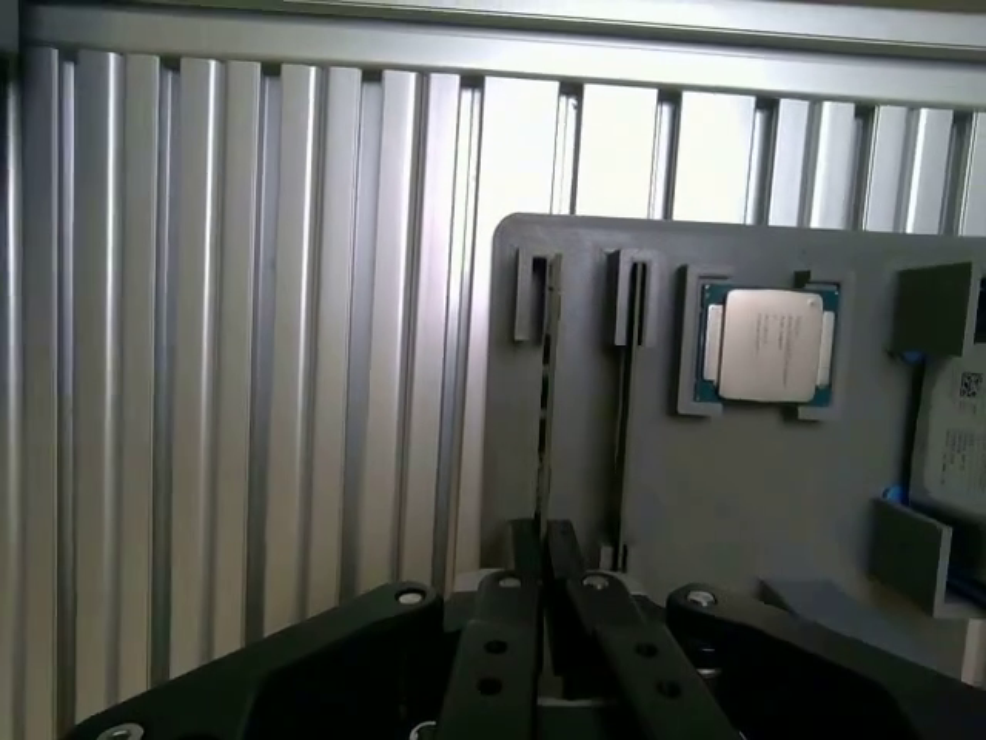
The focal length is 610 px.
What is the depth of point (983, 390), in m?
0.209
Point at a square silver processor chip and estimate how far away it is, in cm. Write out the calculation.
Location: (772, 327)
Opposite edges: (766, 402), (774, 289)
Size in pixels = √((774 − 766)² + (402 − 289)²) = 113 px
True size ≈ 4.3 cm
Depth = focal length × true size / size in pixels = 610 × 4.3 / 113 = 23.2 cm
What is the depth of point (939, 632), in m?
0.254
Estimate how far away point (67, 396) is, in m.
0.250
